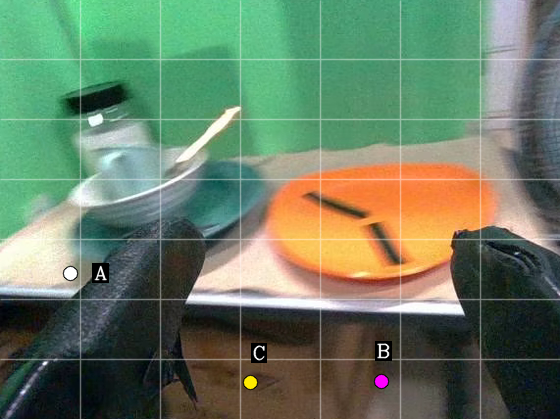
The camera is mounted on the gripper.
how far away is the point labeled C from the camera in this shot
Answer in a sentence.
From the lens, the point labeled C is about 626 mm away.

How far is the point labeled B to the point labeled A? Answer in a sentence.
A straight line from the point labeled B to the point labeled A would be 777 mm long.

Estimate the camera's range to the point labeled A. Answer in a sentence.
Seen from the camera, the point labeled A lies at a depth of 430 mm.

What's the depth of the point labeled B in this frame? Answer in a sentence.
The point labeled B lies at roughly 945 mm from the camera.

